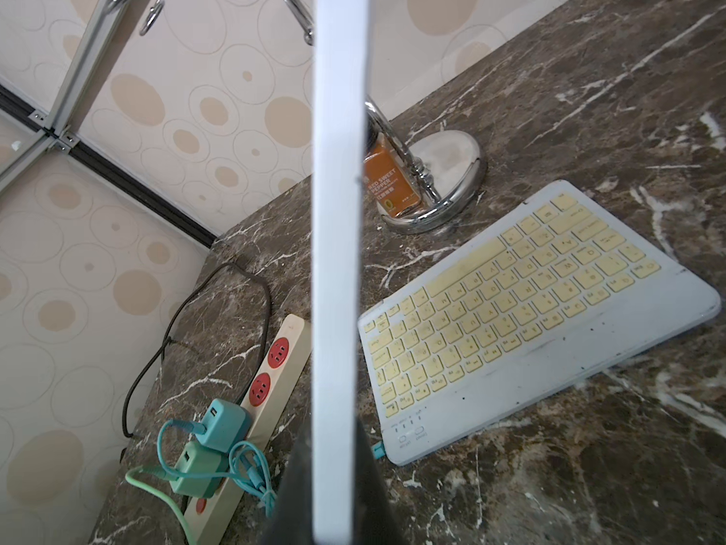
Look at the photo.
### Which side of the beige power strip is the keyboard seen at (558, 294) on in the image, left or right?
right

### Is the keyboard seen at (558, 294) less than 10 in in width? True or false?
true

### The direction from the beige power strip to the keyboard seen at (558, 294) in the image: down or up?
up

